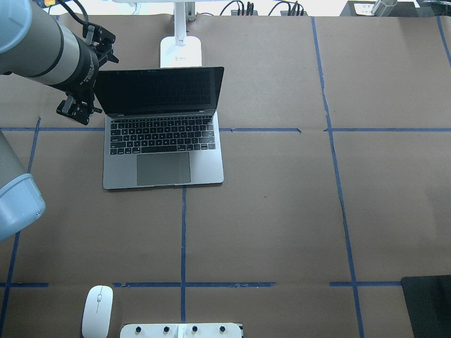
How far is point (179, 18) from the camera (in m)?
0.879
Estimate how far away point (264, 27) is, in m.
1.025
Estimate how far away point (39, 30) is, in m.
0.320
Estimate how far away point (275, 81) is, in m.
0.954
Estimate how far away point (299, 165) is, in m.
0.863
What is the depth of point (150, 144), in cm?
87.1
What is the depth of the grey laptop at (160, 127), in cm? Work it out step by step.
Edge pixels: (103, 129), (216, 125)
Actual span ≈ 30.3 cm
Span in the image = √((216 − 103)² + (129 − 125)²) = 113 px
Focal length ≈ 330 px
Distance = focal length × actual span / span in the image = 330 × 30.3 / 113 = 88.5 cm
